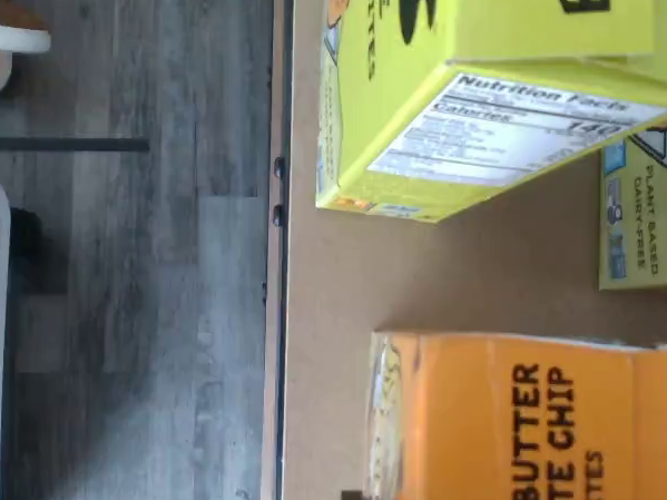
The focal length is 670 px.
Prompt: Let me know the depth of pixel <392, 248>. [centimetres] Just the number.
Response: 25.9

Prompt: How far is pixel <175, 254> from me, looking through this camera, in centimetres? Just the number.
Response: 95.7

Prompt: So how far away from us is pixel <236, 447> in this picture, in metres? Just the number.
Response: 0.935

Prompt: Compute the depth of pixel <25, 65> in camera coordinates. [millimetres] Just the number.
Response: 969

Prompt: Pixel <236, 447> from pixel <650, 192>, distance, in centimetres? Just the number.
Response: 79.8

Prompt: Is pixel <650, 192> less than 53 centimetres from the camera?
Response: Yes.

